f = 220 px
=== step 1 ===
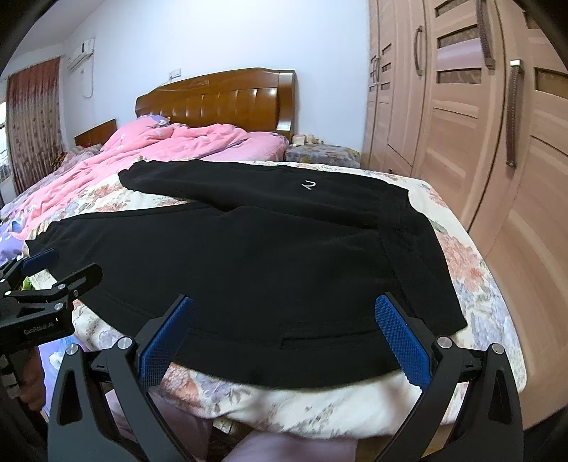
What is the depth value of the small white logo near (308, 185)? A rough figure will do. Measured from the camera, the small white logo near (308, 185) is 46cm away.
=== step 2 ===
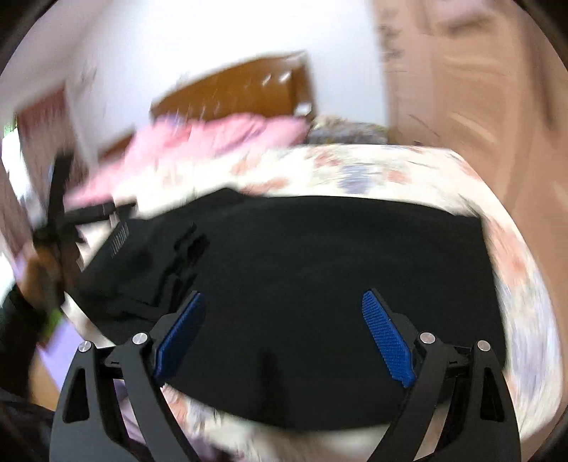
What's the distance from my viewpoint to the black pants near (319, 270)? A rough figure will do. The distance from the camera to the black pants near (319, 270) comes out to 22cm.
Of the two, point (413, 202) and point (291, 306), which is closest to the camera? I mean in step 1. Of point (413, 202) and point (291, 306), nearest the camera position is point (291, 306).
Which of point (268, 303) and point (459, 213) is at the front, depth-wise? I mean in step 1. The nearer to the camera, of point (268, 303) and point (459, 213), is point (268, 303).
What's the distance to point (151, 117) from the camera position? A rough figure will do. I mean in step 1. The distance from the camera to point (151, 117) comes out to 157cm.
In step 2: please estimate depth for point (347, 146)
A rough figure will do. Seen from the camera, point (347, 146) lies at a depth of 50cm.
